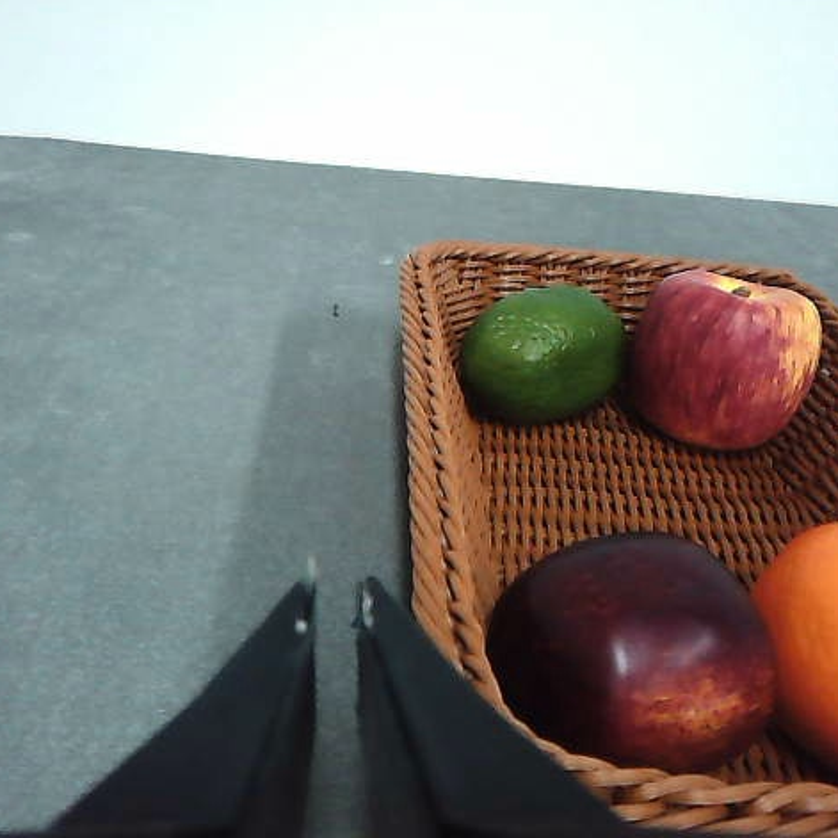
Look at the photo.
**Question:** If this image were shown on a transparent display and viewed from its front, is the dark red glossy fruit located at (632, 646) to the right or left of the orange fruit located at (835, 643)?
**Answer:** left

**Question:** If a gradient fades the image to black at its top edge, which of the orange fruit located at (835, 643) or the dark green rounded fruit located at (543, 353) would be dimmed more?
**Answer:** the dark green rounded fruit

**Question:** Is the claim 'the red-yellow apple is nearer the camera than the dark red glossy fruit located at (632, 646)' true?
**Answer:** no

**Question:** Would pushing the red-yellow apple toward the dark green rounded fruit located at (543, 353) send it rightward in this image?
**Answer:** no

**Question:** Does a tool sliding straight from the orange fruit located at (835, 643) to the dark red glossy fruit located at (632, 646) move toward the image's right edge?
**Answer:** no

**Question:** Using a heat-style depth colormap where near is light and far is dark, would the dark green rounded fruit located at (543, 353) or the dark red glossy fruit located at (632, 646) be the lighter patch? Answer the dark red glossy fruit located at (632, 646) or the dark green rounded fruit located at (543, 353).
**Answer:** the dark red glossy fruit

